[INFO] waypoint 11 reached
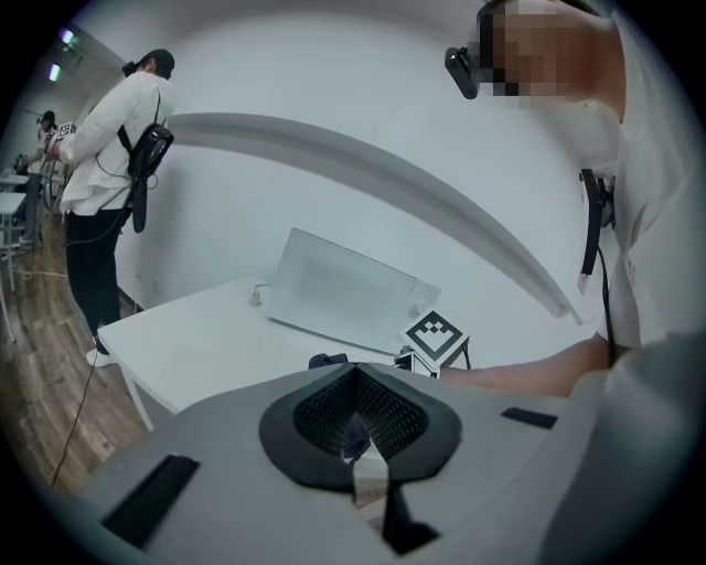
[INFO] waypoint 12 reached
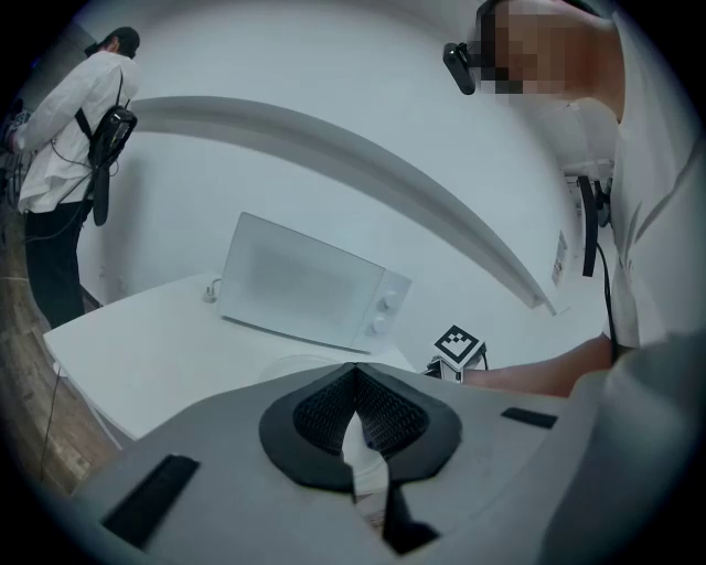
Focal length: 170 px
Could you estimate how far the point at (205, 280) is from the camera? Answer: about 18.9 in
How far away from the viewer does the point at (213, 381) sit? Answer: about 7.7 in
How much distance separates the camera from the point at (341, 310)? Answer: about 16.5 in
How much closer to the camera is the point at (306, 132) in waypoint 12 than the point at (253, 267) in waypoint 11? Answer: 7.9 in
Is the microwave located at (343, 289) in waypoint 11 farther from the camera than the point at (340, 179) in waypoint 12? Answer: no
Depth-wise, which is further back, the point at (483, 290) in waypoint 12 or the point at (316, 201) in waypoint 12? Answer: the point at (483, 290) in waypoint 12
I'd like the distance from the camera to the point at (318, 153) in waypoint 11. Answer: about 29.8 in
